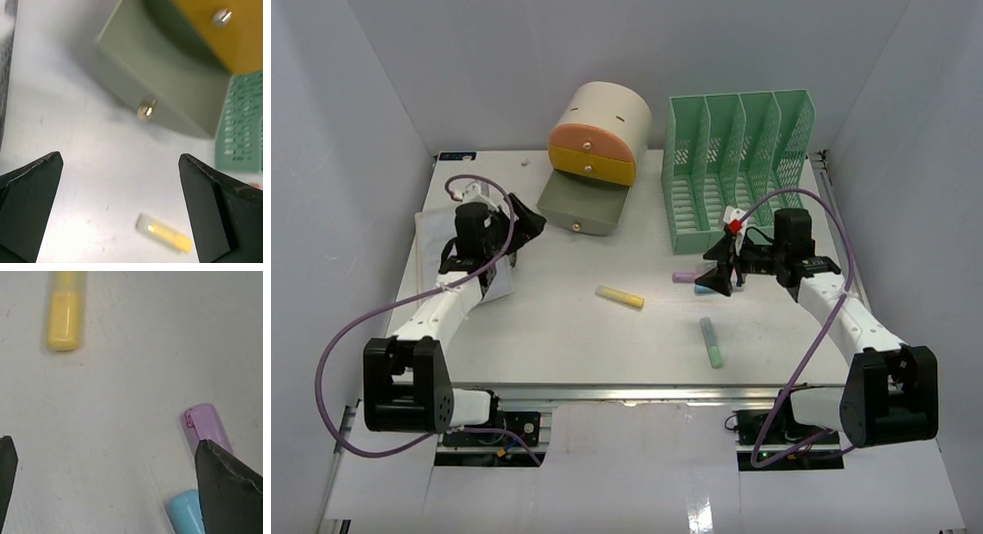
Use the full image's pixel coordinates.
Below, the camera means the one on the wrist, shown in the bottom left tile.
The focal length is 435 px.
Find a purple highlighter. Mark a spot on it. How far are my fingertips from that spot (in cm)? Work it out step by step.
Where the fingertips would meet: at (104, 450), depth ≈ 14.9 cm
Purple highlighter: at (206, 427), depth ≈ 28.8 cm
Ahead = object depth - fingertip depth = 28.8 - 14.9 = 13.9 cm
Right of the fingertips ≈ 6.1 cm
Down from the fingertips ≈ 0.0 cm
Distance = √(ahead² + right² + down²) = √(13.9² + 6.1² + 0.0²) = 15.2 cm
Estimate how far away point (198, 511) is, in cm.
26.9
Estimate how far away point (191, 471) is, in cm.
29.3
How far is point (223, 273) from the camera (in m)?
0.34
